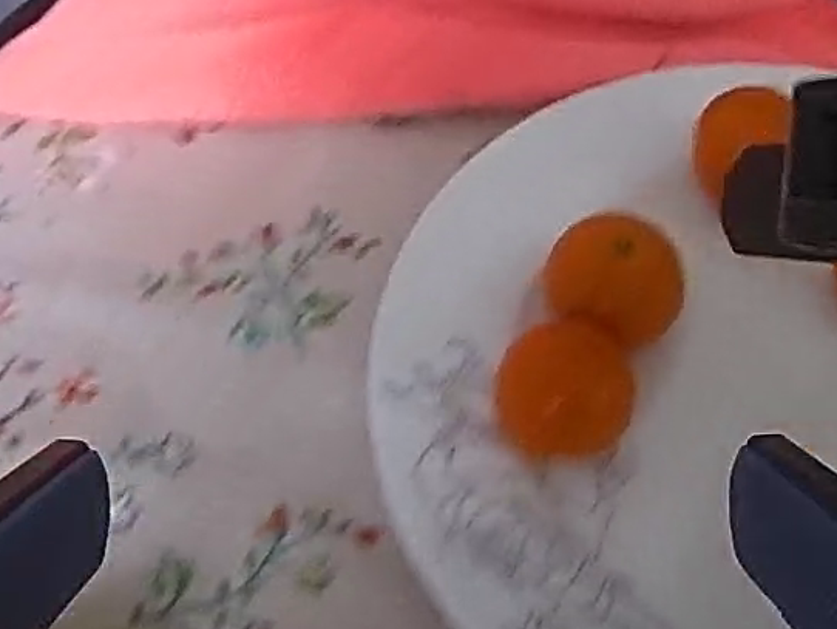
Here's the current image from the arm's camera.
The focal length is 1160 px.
Input: As the frame is displayed, does the white plate near (595, 584) sit down or up from the orange near (561, 376)?
Options: up | down
Output: down
Input: Should the white plate near (595, 584) be moved right or left so that it lands in the horizontal middle of the photo?
Options: right | left
Output: left
Input: Is the width of the orange near (561, 376) too great for fingers that open to 10 mm?
Options: No | Yes
Output: Yes
Input: If the camera stays put, does the orange near (561, 376) need to go right or left to end up horizontally centred?
Options: right | left
Output: left
